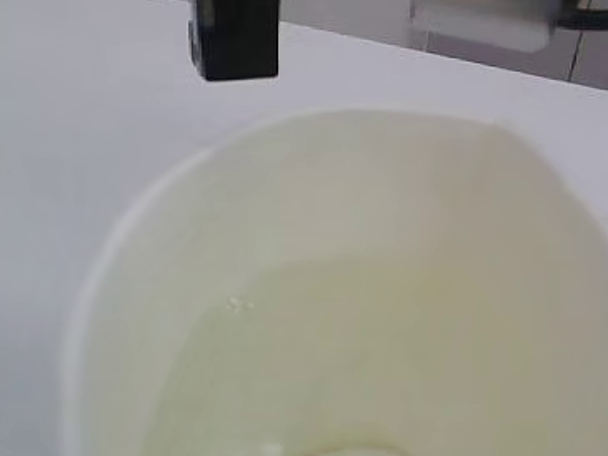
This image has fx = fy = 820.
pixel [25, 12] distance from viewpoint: 60.7 cm.
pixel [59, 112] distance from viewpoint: 47.5 cm.
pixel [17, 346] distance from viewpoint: 30.2 cm.
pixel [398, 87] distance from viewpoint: 54.7 cm.
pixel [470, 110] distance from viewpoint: 52.1 cm.
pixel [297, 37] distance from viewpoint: 61.0 cm.
